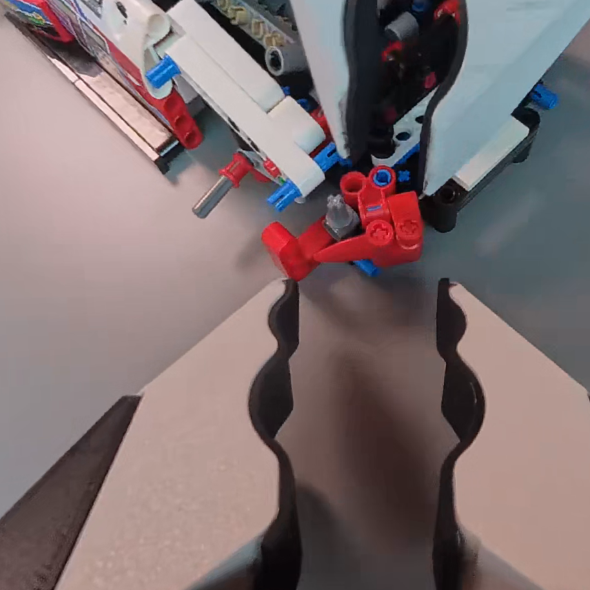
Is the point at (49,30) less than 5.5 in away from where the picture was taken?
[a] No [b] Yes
[a]
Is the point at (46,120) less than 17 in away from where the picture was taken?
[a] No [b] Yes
[b]
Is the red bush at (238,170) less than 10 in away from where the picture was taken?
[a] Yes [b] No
[a]
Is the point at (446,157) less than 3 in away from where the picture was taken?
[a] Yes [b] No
[b]
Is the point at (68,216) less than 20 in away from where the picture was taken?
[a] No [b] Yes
[b]
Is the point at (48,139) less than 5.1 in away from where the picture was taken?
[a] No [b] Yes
[a]
